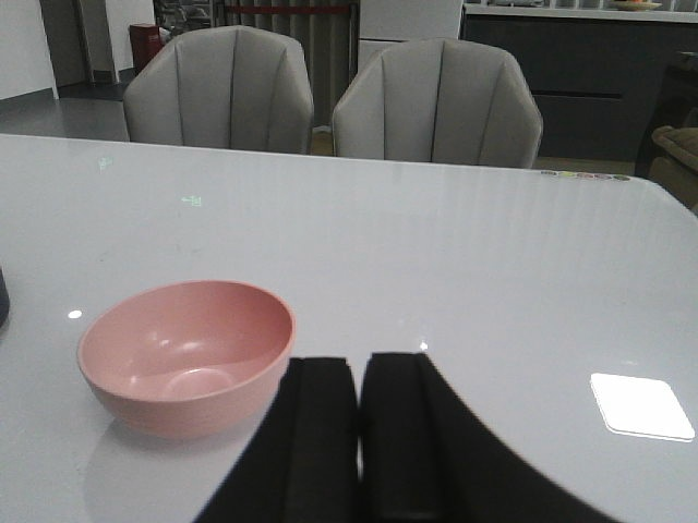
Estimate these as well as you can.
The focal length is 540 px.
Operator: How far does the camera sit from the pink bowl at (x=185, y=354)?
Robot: ~0.4 metres.
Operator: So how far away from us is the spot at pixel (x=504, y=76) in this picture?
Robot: ~1.2 metres.
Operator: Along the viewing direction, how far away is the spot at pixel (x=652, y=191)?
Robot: ~0.8 metres.
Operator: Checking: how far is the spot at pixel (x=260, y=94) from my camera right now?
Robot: ~1.4 metres.
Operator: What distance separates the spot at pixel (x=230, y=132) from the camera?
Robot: ~1.4 metres.
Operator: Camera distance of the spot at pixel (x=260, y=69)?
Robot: ~1.4 metres.
